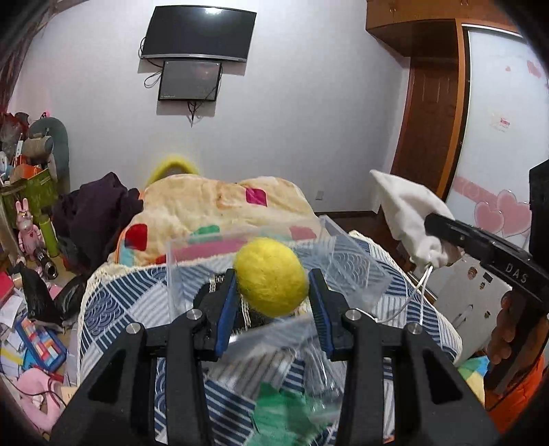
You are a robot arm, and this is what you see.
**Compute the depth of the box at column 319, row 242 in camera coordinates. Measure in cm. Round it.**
37 cm from the camera.

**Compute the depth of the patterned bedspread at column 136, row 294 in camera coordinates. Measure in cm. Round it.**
25 cm from the camera.

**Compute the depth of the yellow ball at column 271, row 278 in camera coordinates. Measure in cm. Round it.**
10 cm from the camera.

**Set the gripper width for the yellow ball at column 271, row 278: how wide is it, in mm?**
Close to 35 mm.

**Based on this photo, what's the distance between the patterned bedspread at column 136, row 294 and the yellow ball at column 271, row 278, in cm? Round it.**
Looks like 27 cm.

